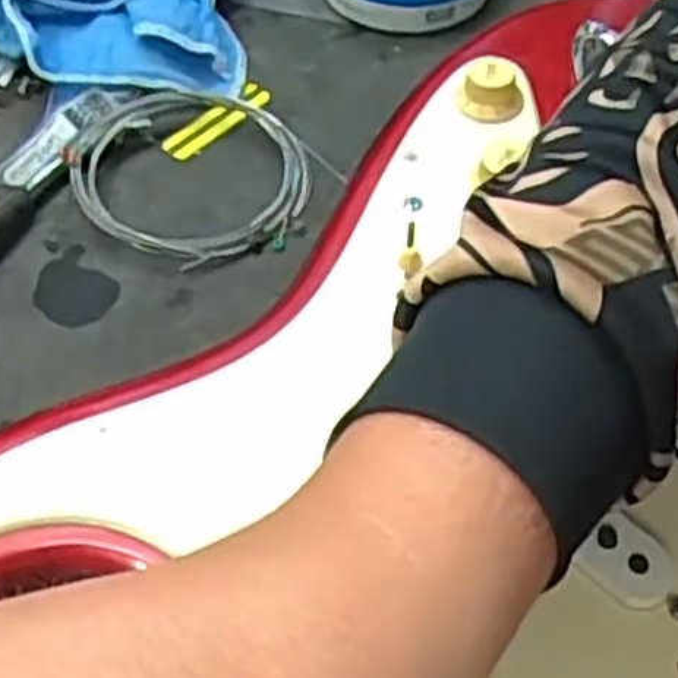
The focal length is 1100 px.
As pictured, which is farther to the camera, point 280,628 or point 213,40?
point 213,40

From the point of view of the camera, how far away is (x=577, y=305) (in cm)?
22.7

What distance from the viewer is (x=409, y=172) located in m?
0.375

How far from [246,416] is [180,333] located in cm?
8.7

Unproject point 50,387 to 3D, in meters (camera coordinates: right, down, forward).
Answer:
(-0.099, 0.016, 0.384)

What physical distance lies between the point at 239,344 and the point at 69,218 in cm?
12.6

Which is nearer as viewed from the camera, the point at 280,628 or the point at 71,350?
the point at 280,628

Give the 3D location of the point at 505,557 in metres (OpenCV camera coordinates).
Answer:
(0.031, 0.040, 0.203)

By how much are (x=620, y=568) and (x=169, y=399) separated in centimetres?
13.5

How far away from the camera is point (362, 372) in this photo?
0.327 meters

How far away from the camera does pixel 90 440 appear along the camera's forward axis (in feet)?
1.039

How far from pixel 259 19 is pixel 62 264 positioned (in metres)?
0.165

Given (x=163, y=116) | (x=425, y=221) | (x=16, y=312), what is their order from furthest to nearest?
(x=163, y=116)
(x=16, y=312)
(x=425, y=221)

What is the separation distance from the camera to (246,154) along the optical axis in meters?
0.446

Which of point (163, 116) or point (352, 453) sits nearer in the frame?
point (352, 453)

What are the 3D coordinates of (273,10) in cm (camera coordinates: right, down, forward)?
(-3.1, -15.4, 51.4)

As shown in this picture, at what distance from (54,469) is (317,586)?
5.65 inches

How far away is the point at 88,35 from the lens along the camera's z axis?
470mm

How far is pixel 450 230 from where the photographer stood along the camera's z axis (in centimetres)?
35.7

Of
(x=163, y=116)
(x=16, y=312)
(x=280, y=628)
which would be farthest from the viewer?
(x=163, y=116)

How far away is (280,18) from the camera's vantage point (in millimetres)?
512

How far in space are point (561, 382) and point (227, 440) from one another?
11.7 cm

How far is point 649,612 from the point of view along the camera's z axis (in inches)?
10.87
